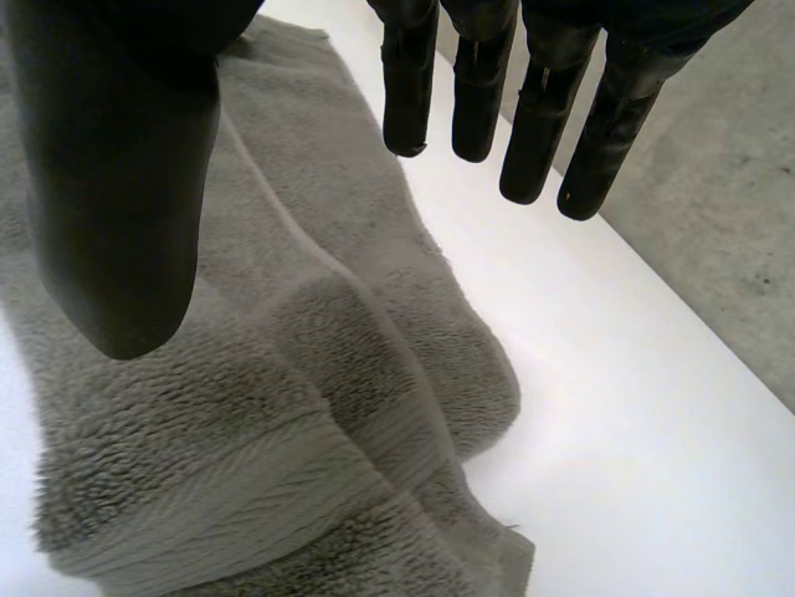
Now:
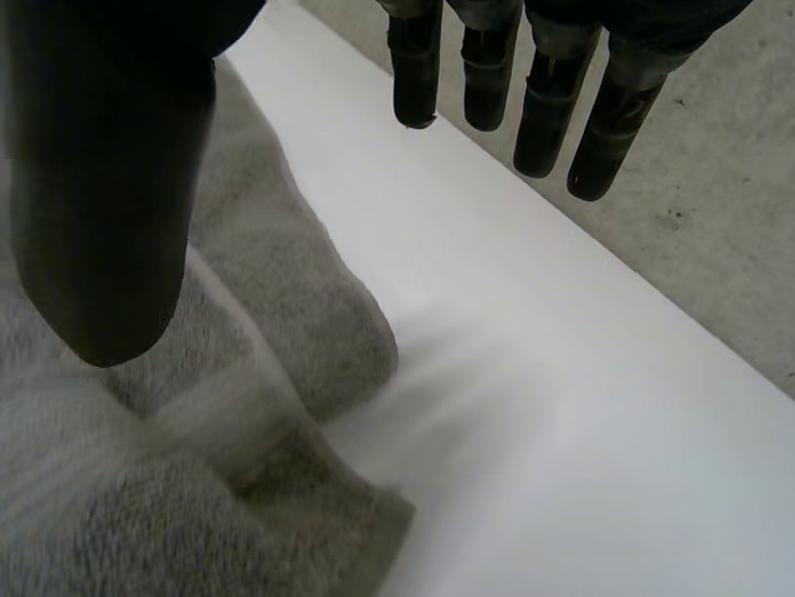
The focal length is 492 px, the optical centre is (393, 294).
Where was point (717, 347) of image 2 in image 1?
[790, 419]
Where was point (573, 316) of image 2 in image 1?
[657, 372]
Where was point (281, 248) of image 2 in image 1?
[421, 286]
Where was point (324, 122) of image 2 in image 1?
[433, 149]
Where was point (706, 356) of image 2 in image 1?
[779, 427]
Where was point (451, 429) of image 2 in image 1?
[557, 476]
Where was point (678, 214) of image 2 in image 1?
[766, 281]
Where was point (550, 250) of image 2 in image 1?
[634, 300]
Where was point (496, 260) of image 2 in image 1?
[587, 307]
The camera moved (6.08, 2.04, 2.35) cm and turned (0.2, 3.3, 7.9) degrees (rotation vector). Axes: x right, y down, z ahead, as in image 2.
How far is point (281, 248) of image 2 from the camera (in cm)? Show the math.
In image 1: (421, 286)
Lens distortion: small
With the camera's turn undone = (421, 286) rotated by (-0.2, -3.3, -7.9) degrees = (391, 286)
Parallax in x = 391 - 281 = 110 px
Pixels from centre = 391 - 393 = -2 px
Depth = (focal length * move right - pixels from centre * move ahead) / parallax = (492 * 6.08 - (-2) * 2.35) / 110 = (2991.36 - (-4.7)) / 110 = 2996.06 / 110 = 27.2 cm
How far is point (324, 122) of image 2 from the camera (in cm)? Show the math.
In image 1: (433, 149)
Lens distortion: small
With the camera's turn undone = (433, 149) rotated by (-0.2, -3.3, -7.9) degrees = (385, 149)
Parallax in x = 385 - 324 = 61 px
Pixels from centre = 385 - 393 = -8 px
Depth = (focal length * move right - pixels from centre * move ahead) / parallax = (492 * 6.08 - (-8) * 2.35) / 61 = (2991.36 - (-18.8)) / 61 = 3010.16 / 61 = 49.3 cm
